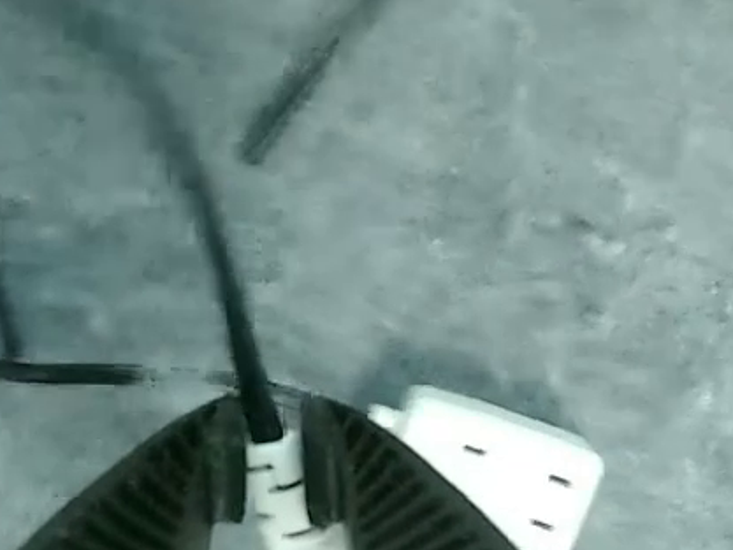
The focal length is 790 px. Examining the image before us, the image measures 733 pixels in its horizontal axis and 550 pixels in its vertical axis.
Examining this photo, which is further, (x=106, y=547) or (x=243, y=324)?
(x=243, y=324)

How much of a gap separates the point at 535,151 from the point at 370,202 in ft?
0.14

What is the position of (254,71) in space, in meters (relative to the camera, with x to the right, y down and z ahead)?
(-0.029, -0.053, 0.206)

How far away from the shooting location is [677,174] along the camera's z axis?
0.20 metres

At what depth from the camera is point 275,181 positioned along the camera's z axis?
0.21 metres

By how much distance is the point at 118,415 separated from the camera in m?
0.22

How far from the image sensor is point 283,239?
0.688 feet

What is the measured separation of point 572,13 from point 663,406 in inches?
4.06

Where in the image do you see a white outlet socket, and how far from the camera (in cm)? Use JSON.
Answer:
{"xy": [491, 470], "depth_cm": 19.3}

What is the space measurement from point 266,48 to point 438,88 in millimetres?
46

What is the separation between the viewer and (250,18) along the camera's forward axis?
0.20m

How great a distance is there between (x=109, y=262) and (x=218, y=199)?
0.04m

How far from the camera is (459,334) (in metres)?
0.21

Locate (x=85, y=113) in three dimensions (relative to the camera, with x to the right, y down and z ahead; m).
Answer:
(-0.075, -0.043, 0.209)

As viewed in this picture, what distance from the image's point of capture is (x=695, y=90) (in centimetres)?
20.2

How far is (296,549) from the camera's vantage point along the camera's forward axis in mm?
111

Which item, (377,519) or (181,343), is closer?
(377,519)
